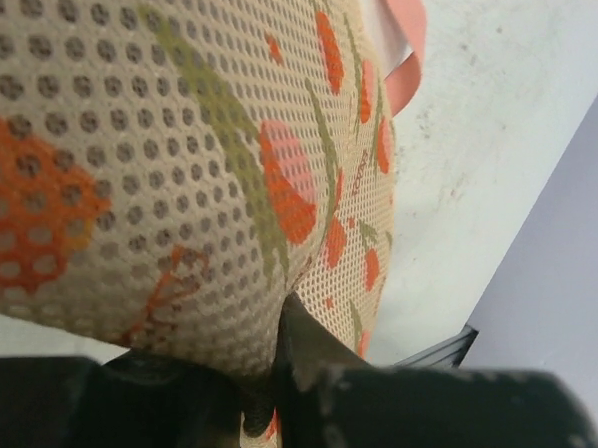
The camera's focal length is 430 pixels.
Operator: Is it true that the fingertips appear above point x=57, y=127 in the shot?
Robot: no
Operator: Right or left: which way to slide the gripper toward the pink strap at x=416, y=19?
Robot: right
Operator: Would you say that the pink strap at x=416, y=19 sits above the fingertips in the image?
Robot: yes
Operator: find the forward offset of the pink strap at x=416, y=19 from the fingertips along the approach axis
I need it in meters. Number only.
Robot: 0.144
